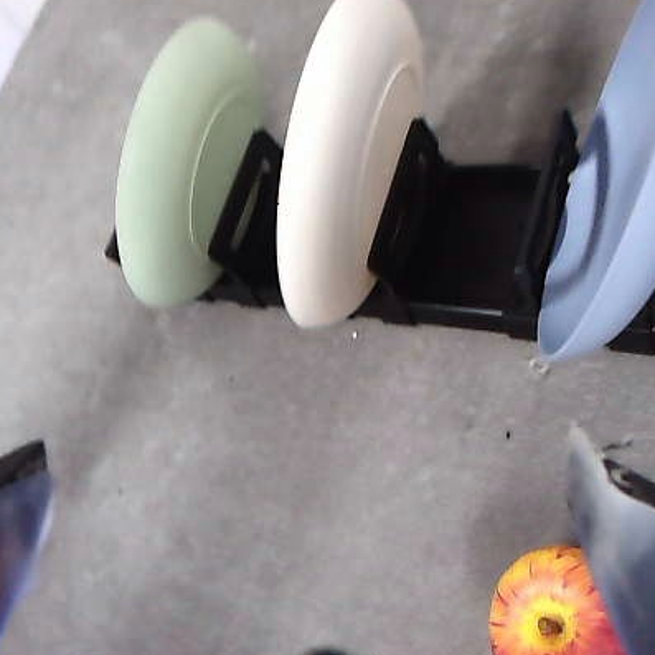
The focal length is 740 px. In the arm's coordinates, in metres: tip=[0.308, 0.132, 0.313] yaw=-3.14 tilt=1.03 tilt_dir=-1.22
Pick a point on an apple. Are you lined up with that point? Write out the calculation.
Apple: at (555, 644)
Spot straight below the gripper: (587, 653)
Error right in the image ~ -0.013 m
Error up in the image ~ 0.005 m
Image right, in the arm's axes = (cos(yaw), sin(yaw)) = (cos(-3.14), sin(-3.14)) = (-1.000, -0.002)
Image up, in the arm's axes = (-sin(yaw), cos(yaw)) = (0.002, -1.000)
Move = error right * image right + error up * image up = -0.013 * (-1.000, -0.002) + 0.005 * (0.002, -1.000) = (0.013, -0.005) m
Target = tip + move = (0.308, 0.132) + (0.013, -0.005) = (0.321, 0.127) m
Distance to move = sqrt(0.013**2 + (-0.005)**2) = 0.014 m
Lined up (within 0.02 m)? 0.014 < 0.02, so yes
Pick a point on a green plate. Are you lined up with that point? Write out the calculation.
Green plate: at (198, 106)
Spot straight below the gripper: (587, 653)
Error right in the image ~ -0.153 m
Error up in the image ~ 0.298 m
Image right, in the arm's axes = (cos(yaw), sin(yaw)) = (cos(-3.14), sin(-3.14)) = (-1.000, -0.002)
Image up, in the arm's axes = (-sin(yaw), cos(yaw)) = (0.002, -1.000)
Move = error right * image right + error up * image up = -0.153 * (-1.000, -0.002) + 0.298 * (0.002, -1.000) = (0.154, -0.298) m
Target = tip + move = (0.308, 0.132) + (0.154, -0.298) = (0.462, -0.166) m
Distance to move = sqrt(0.154**2 + (-0.298)**2) = 0.335 m
Lined up (within 0.02 m)? 0.335 >= 0.02, so no
